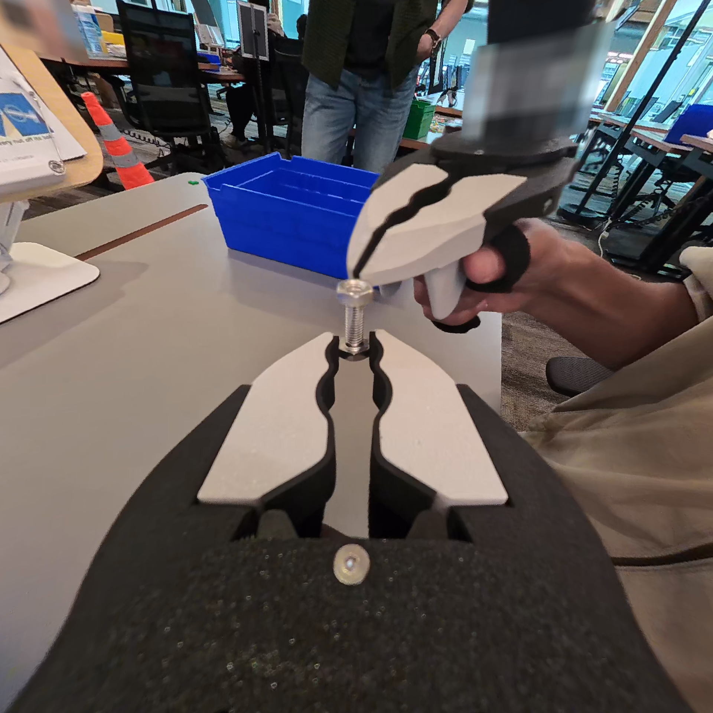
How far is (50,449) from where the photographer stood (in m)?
0.235

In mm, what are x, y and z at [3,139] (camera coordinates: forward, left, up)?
(287, 338, 208)

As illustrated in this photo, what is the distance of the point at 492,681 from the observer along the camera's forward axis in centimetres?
3.8

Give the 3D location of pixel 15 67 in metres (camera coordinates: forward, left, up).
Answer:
(0.298, 0.340, 0.288)

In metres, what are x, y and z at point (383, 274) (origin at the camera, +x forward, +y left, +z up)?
(0.121, -0.011, 0.033)

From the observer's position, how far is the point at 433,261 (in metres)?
0.125

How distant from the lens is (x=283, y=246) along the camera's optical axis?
1.474 feet

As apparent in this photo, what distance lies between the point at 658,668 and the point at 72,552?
0.282 metres

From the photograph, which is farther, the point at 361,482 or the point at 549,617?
the point at 361,482

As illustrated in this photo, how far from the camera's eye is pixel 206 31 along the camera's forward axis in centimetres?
291.8

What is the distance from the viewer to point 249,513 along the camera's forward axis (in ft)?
0.200

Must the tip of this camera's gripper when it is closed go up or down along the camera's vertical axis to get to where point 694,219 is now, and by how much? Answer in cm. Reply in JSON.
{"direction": "up", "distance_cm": 90.7}

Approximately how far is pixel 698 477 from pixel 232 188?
0.551 meters

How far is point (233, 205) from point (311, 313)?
198mm

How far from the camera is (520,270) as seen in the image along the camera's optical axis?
15.9 centimetres

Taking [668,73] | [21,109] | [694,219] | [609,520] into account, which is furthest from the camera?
[668,73]

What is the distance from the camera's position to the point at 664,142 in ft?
6.830

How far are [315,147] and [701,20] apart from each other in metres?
6.710

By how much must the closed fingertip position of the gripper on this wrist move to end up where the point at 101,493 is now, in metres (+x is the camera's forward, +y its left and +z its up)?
(0.074, 0.184, -0.109)

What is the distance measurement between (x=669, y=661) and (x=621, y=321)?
9.64 inches

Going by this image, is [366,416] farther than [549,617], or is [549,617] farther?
[366,416]

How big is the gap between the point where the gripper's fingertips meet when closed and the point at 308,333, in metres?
0.228

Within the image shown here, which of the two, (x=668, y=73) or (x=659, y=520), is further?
(x=668, y=73)

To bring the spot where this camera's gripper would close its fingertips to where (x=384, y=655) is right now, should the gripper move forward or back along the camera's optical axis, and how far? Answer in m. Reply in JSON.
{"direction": "back", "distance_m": 0.103}

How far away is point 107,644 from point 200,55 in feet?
12.522

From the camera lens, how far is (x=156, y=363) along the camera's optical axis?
307mm

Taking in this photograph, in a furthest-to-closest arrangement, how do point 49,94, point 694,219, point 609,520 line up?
point 694,219
point 49,94
point 609,520
